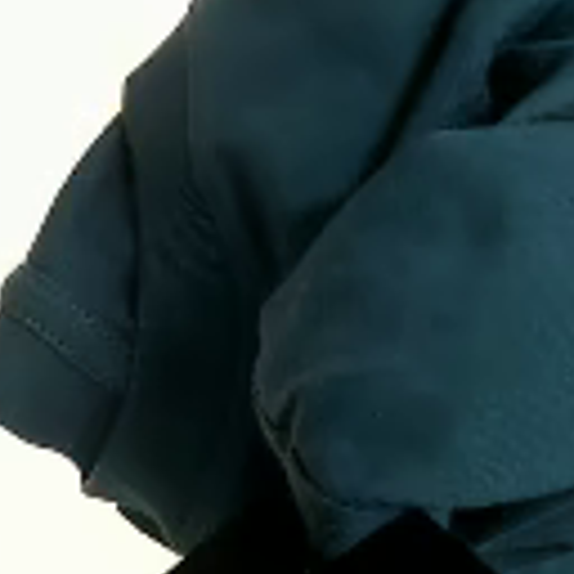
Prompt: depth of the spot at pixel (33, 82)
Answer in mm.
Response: 259 mm

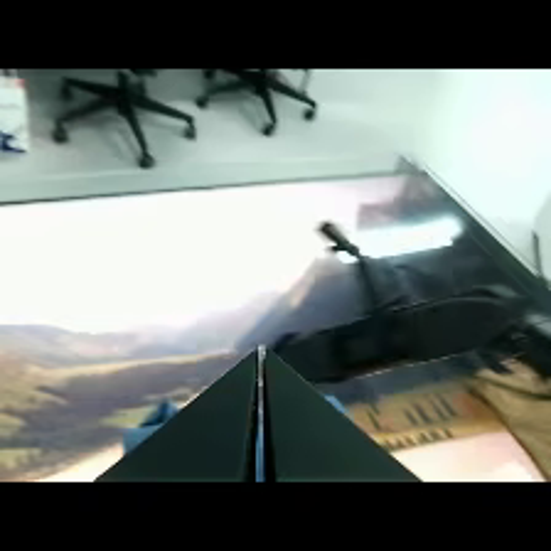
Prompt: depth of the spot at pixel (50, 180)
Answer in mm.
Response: 1135 mm

